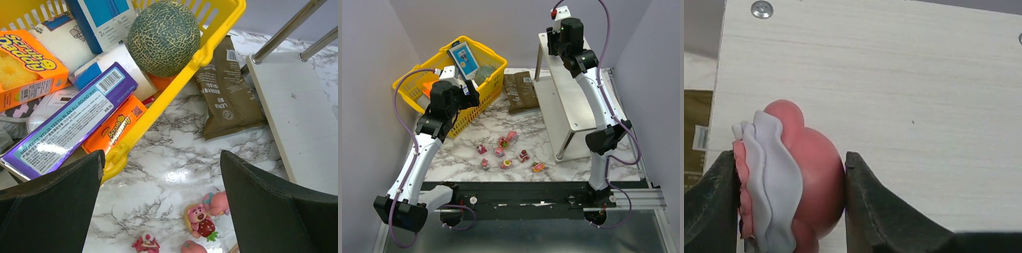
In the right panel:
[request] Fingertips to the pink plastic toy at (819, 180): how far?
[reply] The separation between the fingertips and the pink plastic toy at (819, 180) measures 2.7 centimetres.
